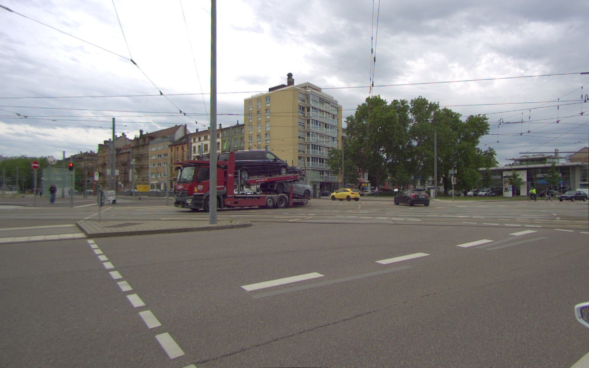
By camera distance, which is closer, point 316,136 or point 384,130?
point 384,130

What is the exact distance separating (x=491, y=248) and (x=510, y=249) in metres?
0.43

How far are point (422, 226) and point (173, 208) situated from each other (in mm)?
12878

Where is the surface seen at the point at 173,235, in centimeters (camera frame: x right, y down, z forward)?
(-322, 124, 789)

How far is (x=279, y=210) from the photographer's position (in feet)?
52.8

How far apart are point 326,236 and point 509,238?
4.69 m

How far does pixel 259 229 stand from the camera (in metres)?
9.19

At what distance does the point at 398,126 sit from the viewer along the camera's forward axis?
188ft

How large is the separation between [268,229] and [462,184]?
226 feet

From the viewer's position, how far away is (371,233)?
878 cm

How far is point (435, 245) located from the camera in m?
7.16

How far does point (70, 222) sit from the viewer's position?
10155 millimetres

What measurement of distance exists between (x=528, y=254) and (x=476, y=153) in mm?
65247

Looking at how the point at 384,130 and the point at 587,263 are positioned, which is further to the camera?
the point at 384,130

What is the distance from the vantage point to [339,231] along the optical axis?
9057mm

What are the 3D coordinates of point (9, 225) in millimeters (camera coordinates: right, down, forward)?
(-9029, 1189, 9477)

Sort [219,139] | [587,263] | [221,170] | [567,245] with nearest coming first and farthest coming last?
[587,263]
[567,245]
[221,170]
[219,139]

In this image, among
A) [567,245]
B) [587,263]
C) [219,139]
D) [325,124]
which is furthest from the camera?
[219,139]

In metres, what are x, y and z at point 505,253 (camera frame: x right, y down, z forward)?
(4.45, 1.37, 6.43)

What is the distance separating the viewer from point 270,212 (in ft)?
47.8

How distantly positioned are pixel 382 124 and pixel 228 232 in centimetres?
5059

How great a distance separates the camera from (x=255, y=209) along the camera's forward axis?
16.5m

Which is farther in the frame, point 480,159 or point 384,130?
point 480,159
